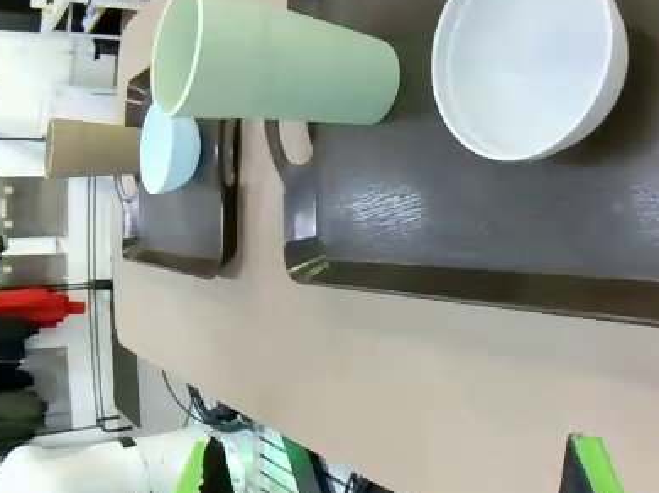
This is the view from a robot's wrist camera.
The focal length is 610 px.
The distance from the white bowl near [529, 51] to the spot at [551, 439] is 226 mm.
The distance from the camera to the spot at [497, 357] is 369 mm.
In terms of distance to the camera, between the spot at [112, 27] and the white bowl near [529, 51] the larger belongs to the spot at [112, 27].
For the spot at [551, 439] versus the spot at [58, 352], the deeper object is the spot at [58, 352].
